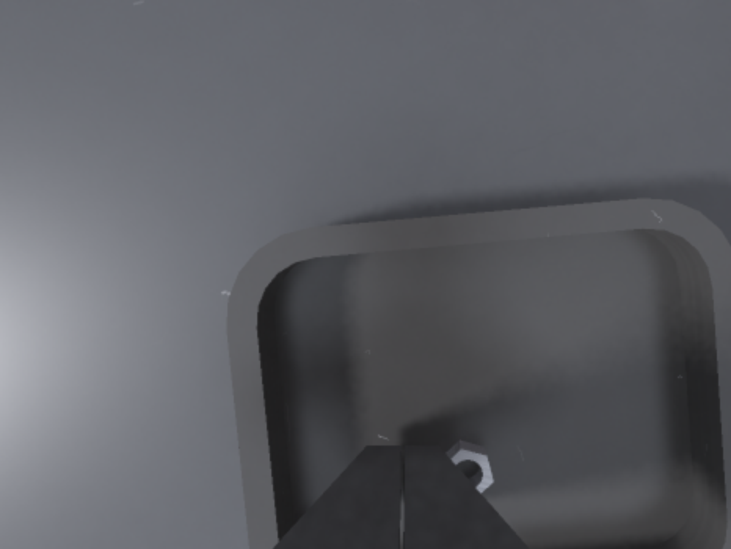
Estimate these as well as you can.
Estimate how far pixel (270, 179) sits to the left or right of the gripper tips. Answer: left 1.1 in
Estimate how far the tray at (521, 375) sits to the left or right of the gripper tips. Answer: right 1.0 in
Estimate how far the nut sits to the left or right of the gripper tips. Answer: right 0.6 in
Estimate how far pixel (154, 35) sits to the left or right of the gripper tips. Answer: left 2.1 in
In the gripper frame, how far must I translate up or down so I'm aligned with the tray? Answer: up 0.8 in
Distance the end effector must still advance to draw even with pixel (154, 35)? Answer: about 0.4 in
